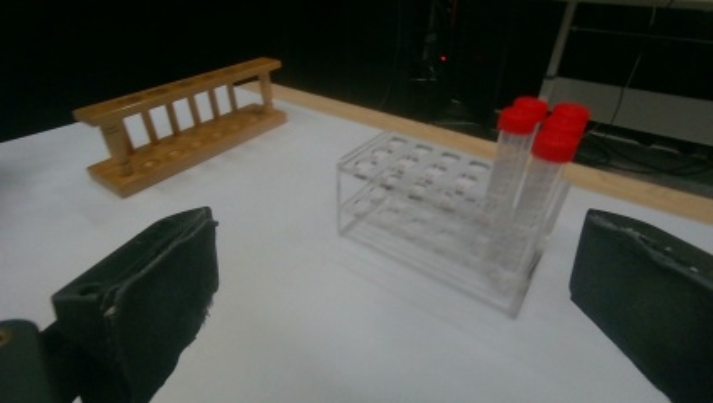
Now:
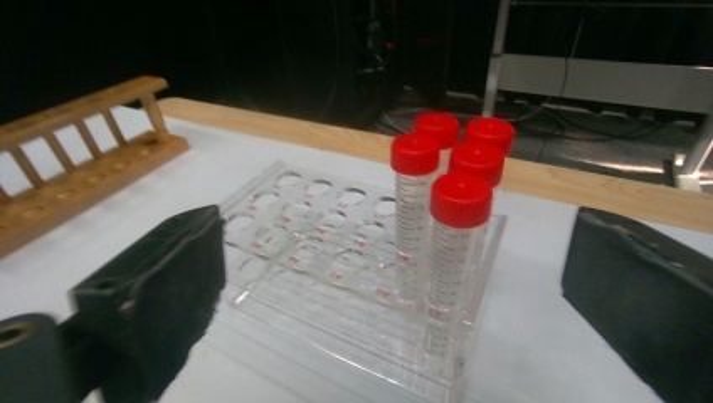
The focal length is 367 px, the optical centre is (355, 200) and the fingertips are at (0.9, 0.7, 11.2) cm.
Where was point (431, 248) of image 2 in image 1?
[522, 187]
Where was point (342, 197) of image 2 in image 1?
[441, 158]
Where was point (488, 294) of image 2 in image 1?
[549, 244]
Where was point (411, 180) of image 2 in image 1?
[510, 141]
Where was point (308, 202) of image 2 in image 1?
[415, 159]
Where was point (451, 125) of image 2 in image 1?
[541, 106]
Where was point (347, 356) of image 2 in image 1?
[435, 274]
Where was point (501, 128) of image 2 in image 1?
[580, 111]
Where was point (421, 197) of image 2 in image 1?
[516, 153]
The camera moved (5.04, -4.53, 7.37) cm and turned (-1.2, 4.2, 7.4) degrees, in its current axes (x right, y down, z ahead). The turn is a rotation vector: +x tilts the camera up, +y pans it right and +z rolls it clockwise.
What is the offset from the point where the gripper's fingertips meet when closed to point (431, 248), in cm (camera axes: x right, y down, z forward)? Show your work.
In image 1: (522, 187)
Lens distortion: small
Corrected for the turn = (522, 187) rotated by (1.2, -4.2, -7.4) degrees = (487, 161)
Parallax in y = 161 - 248 = -87 px
Pixels from centre = 161 - 200 = -39 px
Depth = (focal length * move down - pixels from centre * move ahead) / parallax = (367 * (-4.53) - (-39) * 7.37) / (-87) = (-1662.51 - (-287.43)) / (-87) = -1375.08 / (-87) = 15.8 cm
Right of the camera = (x - centre x) * depth / focal length = (431 - 355) * 15.8 / 367 = 3.3 cm
Down from the camera = (y - centre y) * depth / focal length = (248 - 200) * 15.8 / 367 = 2.1 cm
Offset = (right, down, depth) - fingertips = (3.3, 2.1, 15.8) - (0.9, 0.7, 11.2) = (2.4, 1.4, 4.6) cm
If I closed now, would that point be between the fingertips? no
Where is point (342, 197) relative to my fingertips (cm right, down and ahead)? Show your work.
In image 1: (441, 158)
Lens distortion: small
Corrected for the turn = (441, 158) rotated by (1.2, -4.2, -7.4) degrees = (407, 142)
Parallax in x = 407 - 342 = 65 px
Pixels from centre = 407 - 355 = 52 px
Depth = (focal length * move right - pixels from centre * move ahead) / parallax = (367 * 5.04 - 52 * 7.37) / 65 = (1849.68 - 383.24) / 65 = 1466.44 / 65 = 22.6 cm
Right of the camera = (x - centre x) * depth / focal length = (342 - 355) * 22.6 / 367 = -0.8 cm
Down from the camera = (y - centre y) * depth / focal length = (197 - 200) * 22.6 / 367 = -0.2 cm
Offset = (right, down, depth) - fingertips = (-0.8, -0.2, 22.6) - (0.9, 0.7, 11.2) = (-1.7, -0.9, 11.4) cm
If I closed now, would that point be between the fingertips? no
